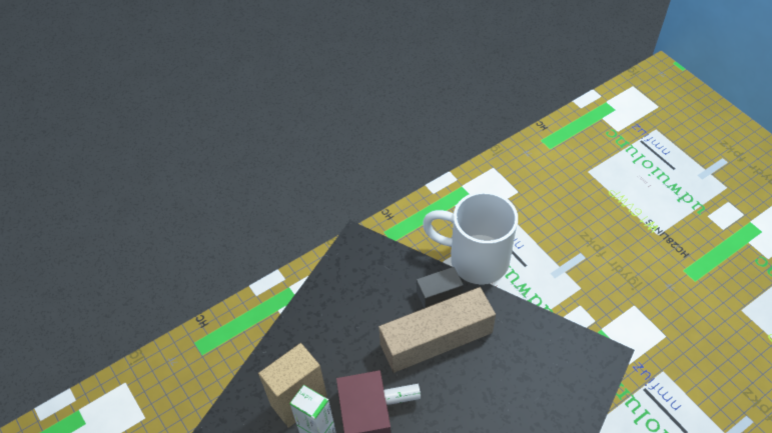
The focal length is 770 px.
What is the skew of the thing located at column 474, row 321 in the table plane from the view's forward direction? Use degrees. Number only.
70
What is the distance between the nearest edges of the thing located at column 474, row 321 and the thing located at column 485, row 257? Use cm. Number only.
3
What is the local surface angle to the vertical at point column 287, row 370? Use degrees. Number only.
90
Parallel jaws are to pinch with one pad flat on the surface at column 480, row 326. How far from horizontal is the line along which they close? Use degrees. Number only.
1
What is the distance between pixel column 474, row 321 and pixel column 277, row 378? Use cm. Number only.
22
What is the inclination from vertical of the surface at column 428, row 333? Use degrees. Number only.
89
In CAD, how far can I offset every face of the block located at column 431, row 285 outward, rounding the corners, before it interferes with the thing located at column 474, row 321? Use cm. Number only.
2
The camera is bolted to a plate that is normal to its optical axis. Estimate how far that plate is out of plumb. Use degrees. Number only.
54
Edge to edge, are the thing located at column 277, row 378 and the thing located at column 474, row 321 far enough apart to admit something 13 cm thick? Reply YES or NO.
NO.
